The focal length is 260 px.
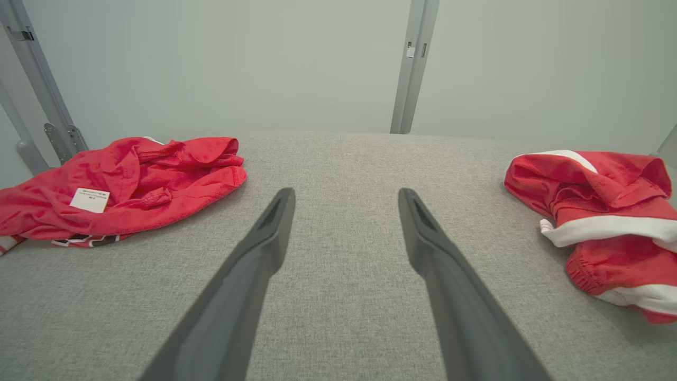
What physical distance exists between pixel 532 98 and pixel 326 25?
0.652 meters

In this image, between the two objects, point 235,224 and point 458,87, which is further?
point 458,87

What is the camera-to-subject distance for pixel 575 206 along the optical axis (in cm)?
25.2

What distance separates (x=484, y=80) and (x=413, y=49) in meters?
0.235

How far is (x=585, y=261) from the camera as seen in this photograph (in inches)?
8.51

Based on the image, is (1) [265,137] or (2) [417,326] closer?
(2) [417,326]

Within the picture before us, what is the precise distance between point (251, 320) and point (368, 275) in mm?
168

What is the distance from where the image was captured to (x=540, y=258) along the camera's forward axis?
244mm

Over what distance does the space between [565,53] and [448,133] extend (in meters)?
0.377

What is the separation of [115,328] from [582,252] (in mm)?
381

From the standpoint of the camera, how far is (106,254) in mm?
225

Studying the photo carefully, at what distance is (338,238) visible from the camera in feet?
0.825

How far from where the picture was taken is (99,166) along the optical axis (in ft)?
0.889

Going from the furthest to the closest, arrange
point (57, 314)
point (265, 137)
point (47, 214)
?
point (265, 137) > point (47, 214) > point (57, 314)

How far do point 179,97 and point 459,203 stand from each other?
2.568 ft

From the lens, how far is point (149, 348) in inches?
6.72

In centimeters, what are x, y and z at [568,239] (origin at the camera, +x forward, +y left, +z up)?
(23.1, -21.2, -5.3)

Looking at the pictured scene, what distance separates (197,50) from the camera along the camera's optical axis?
2.200 ft

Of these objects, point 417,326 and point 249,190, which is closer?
point 417,326

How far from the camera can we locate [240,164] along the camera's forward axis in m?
0.341

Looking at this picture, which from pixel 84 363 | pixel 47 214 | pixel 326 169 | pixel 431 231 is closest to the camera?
pixel 431 231

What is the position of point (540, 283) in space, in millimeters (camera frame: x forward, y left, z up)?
(223, -180, -90)

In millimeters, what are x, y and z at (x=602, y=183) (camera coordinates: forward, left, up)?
(233, -248, -2)
